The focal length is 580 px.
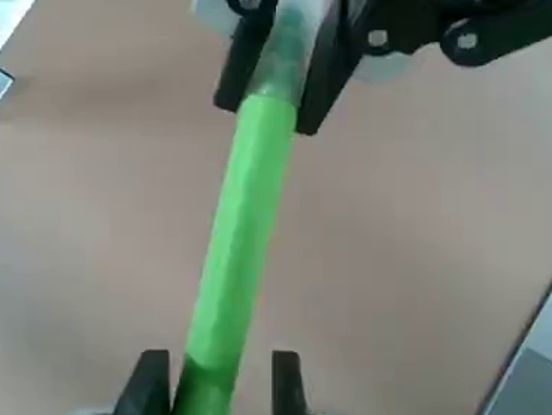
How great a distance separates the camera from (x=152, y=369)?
0.448 feet

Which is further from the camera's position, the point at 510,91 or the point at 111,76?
the point at 111,76

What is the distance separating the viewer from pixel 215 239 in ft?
0.464

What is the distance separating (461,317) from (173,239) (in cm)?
27.8

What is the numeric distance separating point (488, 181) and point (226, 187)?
455 mm

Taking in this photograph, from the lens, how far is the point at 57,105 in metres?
0.592

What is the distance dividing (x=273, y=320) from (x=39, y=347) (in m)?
0.232

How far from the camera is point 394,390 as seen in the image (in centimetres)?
52.8

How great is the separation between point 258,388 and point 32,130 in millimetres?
347

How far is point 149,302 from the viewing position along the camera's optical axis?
55.8cm

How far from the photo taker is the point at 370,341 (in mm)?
536

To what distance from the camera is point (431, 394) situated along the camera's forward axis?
525 millimetres

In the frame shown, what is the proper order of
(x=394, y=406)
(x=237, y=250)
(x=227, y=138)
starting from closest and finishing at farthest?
(x=237, y=250) < (x=394, y=406) < (x=227, y=138)

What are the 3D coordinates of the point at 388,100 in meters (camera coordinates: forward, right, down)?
(0.564, 0.109, -0.104)

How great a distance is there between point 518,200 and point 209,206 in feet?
0.950

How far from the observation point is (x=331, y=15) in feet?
0.470

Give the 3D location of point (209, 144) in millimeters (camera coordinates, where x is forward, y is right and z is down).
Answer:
(573, -66, -63)

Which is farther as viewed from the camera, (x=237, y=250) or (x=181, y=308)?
(x=181, y=308)

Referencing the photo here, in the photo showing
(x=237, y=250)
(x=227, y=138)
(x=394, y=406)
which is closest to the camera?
(x=237, y=250)

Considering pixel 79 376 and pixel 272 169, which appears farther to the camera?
pixel 79 376

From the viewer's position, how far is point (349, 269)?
54.6cm

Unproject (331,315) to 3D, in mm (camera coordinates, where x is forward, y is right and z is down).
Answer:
(542, 51, 100)

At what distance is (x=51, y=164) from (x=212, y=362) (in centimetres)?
50.1
